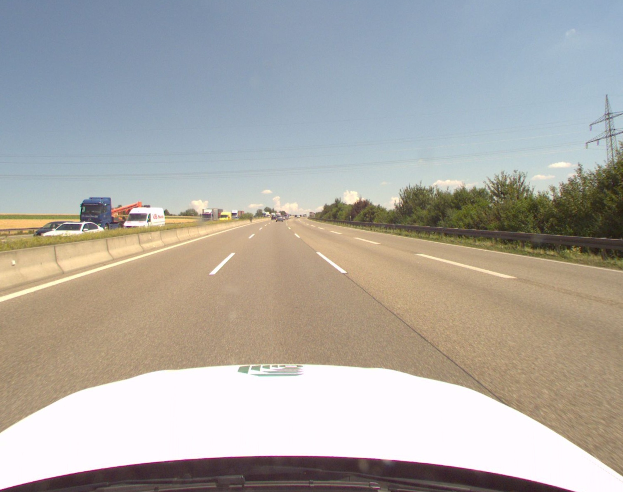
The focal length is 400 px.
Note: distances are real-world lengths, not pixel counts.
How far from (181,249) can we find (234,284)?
36.8 ft

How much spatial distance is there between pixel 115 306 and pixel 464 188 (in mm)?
31013

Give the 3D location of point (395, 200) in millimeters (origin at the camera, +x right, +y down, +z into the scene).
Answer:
(9148, -5186, 46409)

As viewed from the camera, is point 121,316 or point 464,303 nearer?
point 121,316

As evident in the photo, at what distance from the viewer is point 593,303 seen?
758 cm

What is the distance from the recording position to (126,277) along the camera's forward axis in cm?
980

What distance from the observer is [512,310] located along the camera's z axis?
6.86 metres

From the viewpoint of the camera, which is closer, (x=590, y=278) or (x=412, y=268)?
(x=590, y=278)

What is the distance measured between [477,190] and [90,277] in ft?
101

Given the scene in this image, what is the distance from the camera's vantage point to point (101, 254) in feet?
43.2

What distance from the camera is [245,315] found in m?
6.24

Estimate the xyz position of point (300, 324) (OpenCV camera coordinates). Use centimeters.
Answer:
(-20, 110, 586)

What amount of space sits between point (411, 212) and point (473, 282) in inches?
1315

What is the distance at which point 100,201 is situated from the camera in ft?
133

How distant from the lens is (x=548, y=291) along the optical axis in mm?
8594

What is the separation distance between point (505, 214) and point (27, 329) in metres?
25.1

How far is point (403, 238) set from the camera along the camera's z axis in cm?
2759

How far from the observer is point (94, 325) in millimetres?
5531

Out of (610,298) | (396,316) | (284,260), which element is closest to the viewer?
(396,316)

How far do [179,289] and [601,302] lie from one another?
25.6 feet

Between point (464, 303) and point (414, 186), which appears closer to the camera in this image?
point (464, 303)

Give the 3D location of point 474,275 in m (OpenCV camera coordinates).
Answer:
(4.00, 0.70, 10.73)

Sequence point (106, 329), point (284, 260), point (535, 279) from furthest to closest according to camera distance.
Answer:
point (284, 260), point (535, 279), point (106, 329)
